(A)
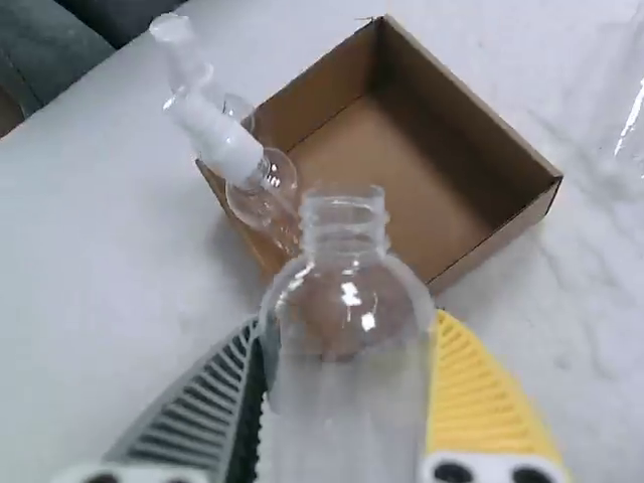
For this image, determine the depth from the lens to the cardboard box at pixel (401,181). 281 mm
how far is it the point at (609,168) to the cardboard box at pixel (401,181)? 115 mm
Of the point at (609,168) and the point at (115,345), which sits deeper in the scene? The point at (115,345)
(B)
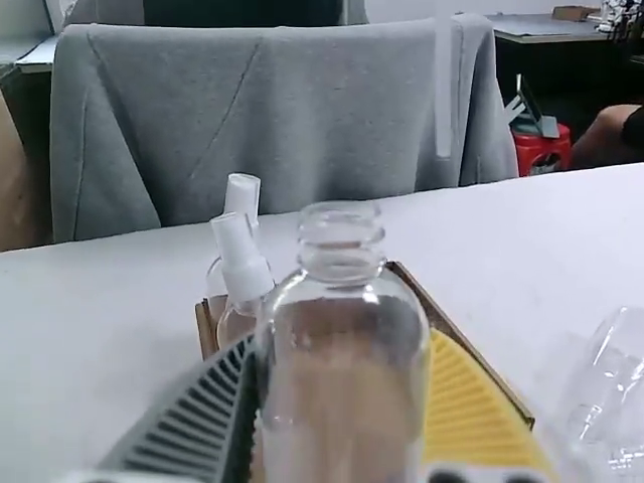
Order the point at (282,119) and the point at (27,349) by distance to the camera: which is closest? The point at (27,349)
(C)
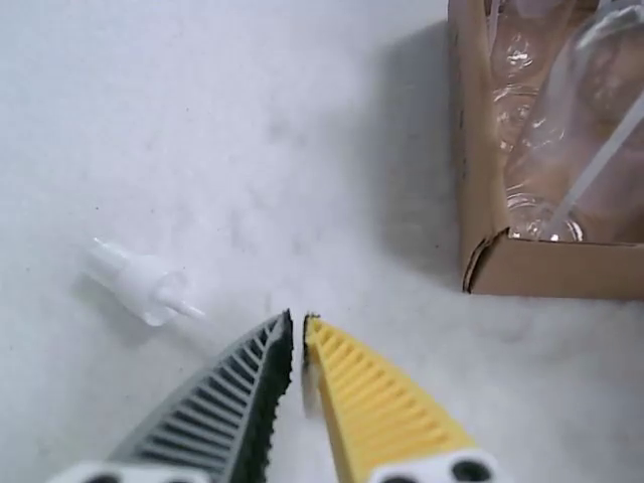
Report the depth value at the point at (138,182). 212 mm
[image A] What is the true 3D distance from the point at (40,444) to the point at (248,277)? 172 mm
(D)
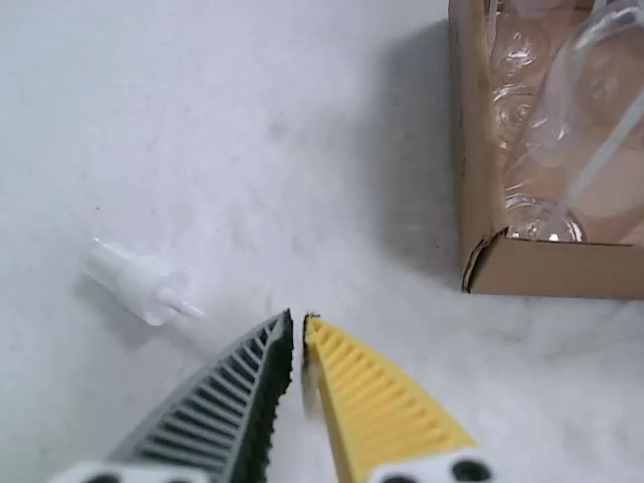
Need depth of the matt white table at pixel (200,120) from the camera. 190 mm
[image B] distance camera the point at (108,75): 395 mm
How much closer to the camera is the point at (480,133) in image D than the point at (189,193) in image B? 319 mm
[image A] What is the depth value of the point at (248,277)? 292 mm
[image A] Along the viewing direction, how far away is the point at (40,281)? 321 mm
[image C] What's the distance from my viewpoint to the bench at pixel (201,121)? 225 mm
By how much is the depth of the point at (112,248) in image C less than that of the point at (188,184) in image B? 258 mm
